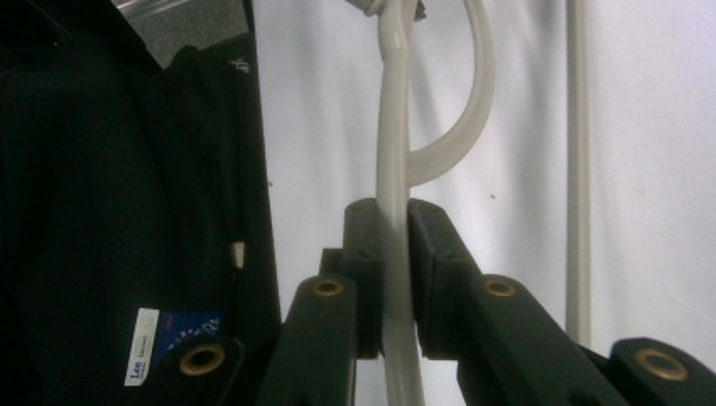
Q1. Is point (184, 58) more remote from the camera than point (580, 286)?
Options: No | Yes
A1. Yes

Q2. what is distance of point (605, 142) to the camera
Options: 1.0 in | 3.8 in | 1.9 in | 7.5 in
A2. 7.5 in

Q3. What's the depth of point (581, 112) in this frame?
Options: 16.0 in | 7.8 in
A3. 7.8 in

Q4. How far from point (184, 58) is point (519, 301)?
Options: 24.9 in | 5.1 in | 14.7 in | 8.7 in
A4. 14.7 in

Q5. What is the distance between the camera and point (215, 195)?
Options: 11.7 in | 24.4 in
A5. 11.7 in

Q6. Quick one: depth of point (519, 301)?
Options: 2.5 in | 1.6 in
A6. 2.5 in

Q7. From this vantage point, how far off is point (580, 156)?
Options: 3.7 in | 7.6 in | 2.6 in | 5.3 in
A7. 7.6 in

Q8. Could you tell me how far apart point (580, 156) and point (215, 195) really are?
Options: 6.7 in | 4.5 in | 3.0 in | 10.1 in
A8. 10.1 in

